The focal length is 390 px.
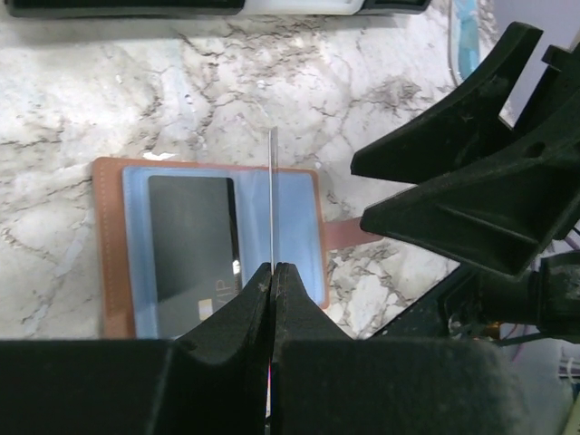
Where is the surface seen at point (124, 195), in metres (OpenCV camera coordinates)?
(-0.083, -0.011, 0.197)

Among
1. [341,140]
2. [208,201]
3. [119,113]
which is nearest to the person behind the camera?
[119,113]

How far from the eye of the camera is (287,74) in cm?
29.4

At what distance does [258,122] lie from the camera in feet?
0.888

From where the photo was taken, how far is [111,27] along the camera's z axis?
0.681 ft

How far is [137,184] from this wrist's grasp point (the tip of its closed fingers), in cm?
9.7

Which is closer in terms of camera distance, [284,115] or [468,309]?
[284,115]

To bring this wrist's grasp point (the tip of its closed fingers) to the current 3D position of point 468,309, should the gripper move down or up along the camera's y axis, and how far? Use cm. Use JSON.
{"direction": "down", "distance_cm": 8.4}

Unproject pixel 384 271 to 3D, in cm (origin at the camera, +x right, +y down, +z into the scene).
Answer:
(8.6, 4.9, 35.6)

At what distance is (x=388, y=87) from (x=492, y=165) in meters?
0.241

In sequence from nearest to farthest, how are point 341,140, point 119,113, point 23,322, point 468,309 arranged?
point 23,322, point 119,113, point 341,140, point 468,309

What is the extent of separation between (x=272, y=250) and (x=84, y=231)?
4.28 inches

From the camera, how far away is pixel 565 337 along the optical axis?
1.282 ft

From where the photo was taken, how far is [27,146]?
0.583ft

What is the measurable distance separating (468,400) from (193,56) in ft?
0.817

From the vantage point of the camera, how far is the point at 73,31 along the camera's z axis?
0.641ft

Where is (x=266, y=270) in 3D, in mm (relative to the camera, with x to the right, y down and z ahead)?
(-8, 18, 131)

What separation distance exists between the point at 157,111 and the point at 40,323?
12.2 centimetres

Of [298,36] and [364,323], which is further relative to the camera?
[364,323]

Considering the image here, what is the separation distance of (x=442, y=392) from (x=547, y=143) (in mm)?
162

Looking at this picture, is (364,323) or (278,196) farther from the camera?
(364,323)

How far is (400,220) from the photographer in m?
0.190

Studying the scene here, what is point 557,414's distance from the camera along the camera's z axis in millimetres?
650

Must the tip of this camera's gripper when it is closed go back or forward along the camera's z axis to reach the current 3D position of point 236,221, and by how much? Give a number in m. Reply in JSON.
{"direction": "forward", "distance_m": 0.091}

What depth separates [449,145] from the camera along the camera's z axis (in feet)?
0.752

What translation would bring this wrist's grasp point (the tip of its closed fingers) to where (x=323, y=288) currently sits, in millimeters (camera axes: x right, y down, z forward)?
(30, 32, 139)

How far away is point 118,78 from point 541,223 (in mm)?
222
